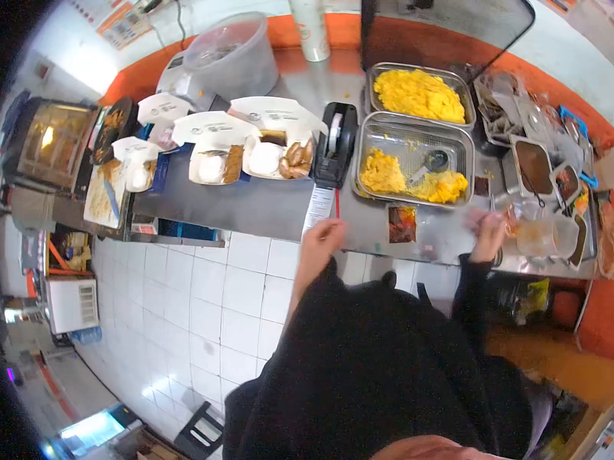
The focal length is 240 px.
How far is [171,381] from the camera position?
5.376ft

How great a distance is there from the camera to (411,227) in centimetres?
53.1

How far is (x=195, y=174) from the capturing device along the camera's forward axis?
2.036ft

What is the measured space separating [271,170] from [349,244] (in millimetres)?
281

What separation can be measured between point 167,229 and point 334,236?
41.19 inches

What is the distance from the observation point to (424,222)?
1.730 feet

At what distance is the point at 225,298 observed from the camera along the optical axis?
1573 millimetres

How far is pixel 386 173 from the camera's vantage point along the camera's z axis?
0.54 metres

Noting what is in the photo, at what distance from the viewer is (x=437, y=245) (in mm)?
526

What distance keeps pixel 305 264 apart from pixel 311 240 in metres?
0.04

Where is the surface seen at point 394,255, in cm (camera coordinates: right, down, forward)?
(21.7, 6.3, 55.2)

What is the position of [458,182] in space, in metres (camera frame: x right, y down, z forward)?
(0.368, -0.120, 0.484)

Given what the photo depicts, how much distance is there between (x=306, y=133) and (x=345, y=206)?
227 mm

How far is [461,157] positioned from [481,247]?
1.000 ft

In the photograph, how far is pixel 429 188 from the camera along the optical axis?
0.51 metres

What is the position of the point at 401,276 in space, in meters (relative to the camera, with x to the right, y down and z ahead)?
(0.567, 0.288, 1.327)

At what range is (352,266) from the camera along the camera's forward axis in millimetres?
1373
